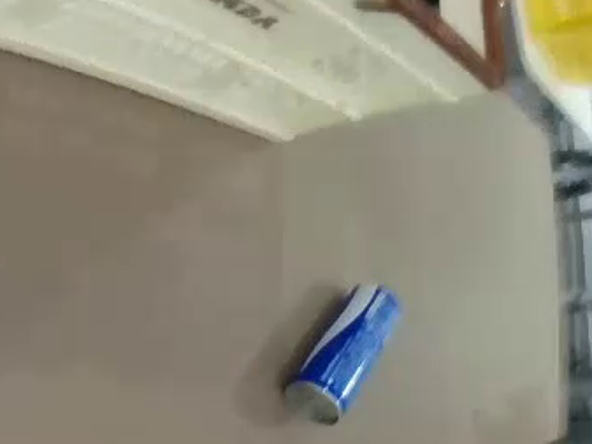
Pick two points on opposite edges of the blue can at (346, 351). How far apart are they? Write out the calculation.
True span ~ 5.0 cm
Endpoints: (322, 335), (371, 368)
Span in the image = sqrt((371 - 322)**2 + (368 - 335)**2) = 59 px
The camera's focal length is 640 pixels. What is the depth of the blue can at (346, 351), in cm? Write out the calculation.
Distance = focal length * true span / span in the image = 640 * 5.0 / 59 = 54.2 cm
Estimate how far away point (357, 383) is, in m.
0.518
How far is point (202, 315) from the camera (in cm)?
46.0
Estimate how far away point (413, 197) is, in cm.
71.2
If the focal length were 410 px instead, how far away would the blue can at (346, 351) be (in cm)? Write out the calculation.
Distance = focal length * true span / span in the image = 410 * 5.0 / 59 = 34.7 cm
